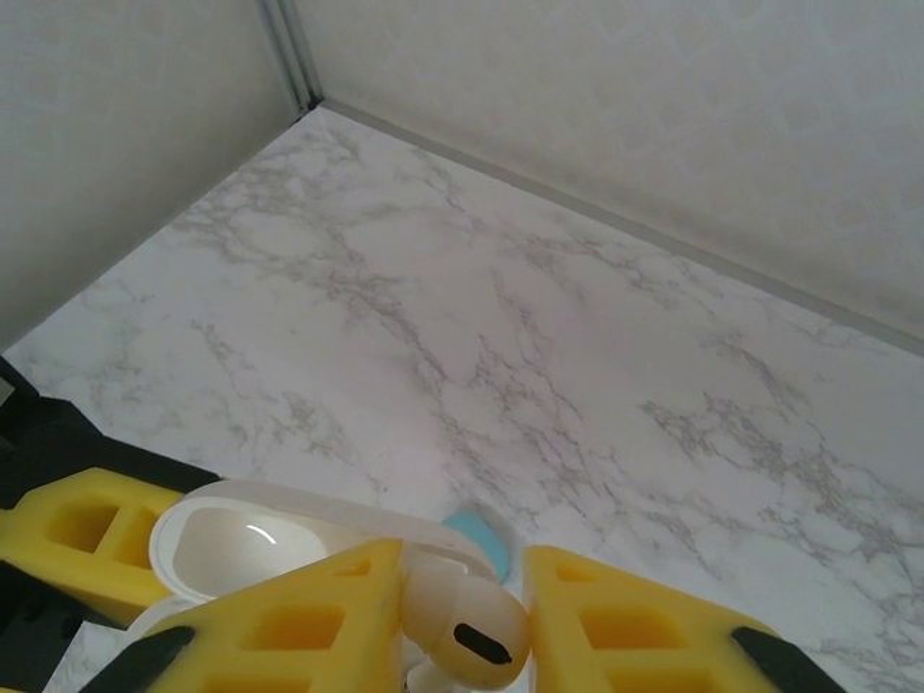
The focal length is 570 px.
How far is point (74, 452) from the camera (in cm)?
11.1
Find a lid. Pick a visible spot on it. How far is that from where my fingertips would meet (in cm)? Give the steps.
Where the fingertips would meet: at (470, 560), depth: about 9.4 cm
Lid: at (233, 534), depth: about 9.5 cm
Ahead = object depth - fingertip depth = 9.5 - 9.4 = 0.1 cm
Right of the fingertips: about -4.0 cm
Down from the fingertips: about -0.4 cm
Distance = sqrt(ahead^2 + right^2 + down^2) = sqrt(0.1^2 + (-4.0)^2 + (-0.4)^2) = 4.0 cm
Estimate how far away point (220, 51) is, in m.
0.674
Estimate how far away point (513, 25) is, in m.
0.515
